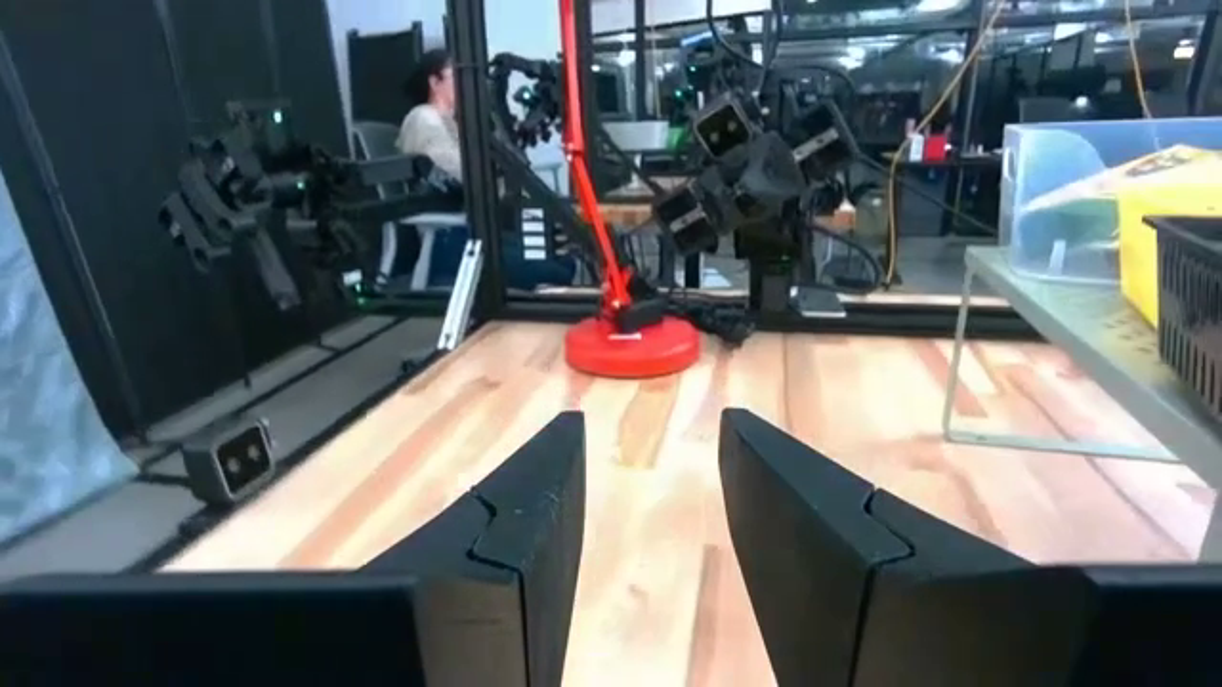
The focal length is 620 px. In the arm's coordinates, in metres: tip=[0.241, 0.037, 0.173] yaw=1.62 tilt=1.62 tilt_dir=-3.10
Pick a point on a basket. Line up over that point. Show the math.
Basket: at (1186, 266)
Where the gripper would land: below the picture
Offset right in the picture ~ 0.175 m
Offset up in the picture ~ 0.097 m
Picture right, in the arm's axes = (cos(yaw), sin(yaw)) = (cos(1.62), sin(1.62)) = (-0.049, 0.999)
Picture up, in the arm's axes = (-sin(yaw), cos(yaw)) = (-0.999, -0.049)
Move = offset right * picture right + offset up * picture up = 0.175 * (-0.049, 0.999) + 0.097 * (-0.999, -0.049) = (-0.105, 0.170) m
New position = tip + move = (0.241, 0.037) + (-0.105, 0.170) = (0.136, 0.207) m
Distance to move = sqrt((-0.105)**2 + 0.170**2) = 0.200 m
Lined up before the move (within 0.02 m)? 0.200 >= 0.02, so no
